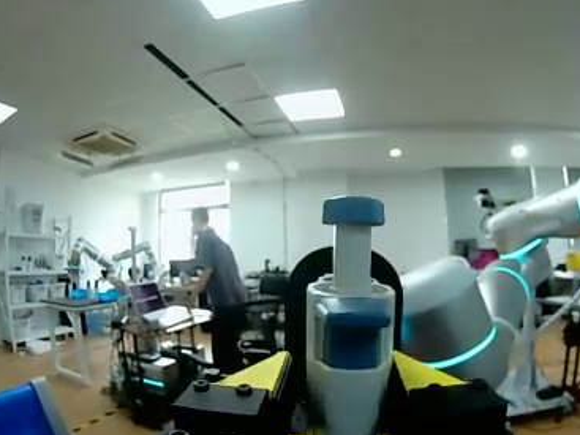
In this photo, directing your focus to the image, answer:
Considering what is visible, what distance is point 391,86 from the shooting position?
2778 mm

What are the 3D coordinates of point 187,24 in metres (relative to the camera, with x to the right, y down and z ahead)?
(-0.716, -1.261, 1.881)

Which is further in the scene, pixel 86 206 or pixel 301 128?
pixel 86 206

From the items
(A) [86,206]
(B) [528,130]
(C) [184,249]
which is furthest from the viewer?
(C) [184,249]

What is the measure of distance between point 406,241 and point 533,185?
2547mm

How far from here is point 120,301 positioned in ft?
8.811

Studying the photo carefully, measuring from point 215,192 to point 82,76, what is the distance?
12.162 ft

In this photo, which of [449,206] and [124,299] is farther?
[449,206]

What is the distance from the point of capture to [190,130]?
12.328 feet

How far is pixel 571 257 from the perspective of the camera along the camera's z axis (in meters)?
3.423

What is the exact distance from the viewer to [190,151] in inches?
168.80

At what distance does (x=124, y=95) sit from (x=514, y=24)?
3233 mm

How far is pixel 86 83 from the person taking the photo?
2.355m

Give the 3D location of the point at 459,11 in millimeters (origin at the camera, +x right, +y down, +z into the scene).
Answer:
(1027, -1348, 1660)

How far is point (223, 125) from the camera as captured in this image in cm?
367.5

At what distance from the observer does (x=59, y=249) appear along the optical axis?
4.099 metres

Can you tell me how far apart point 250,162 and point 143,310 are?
10.041 feet
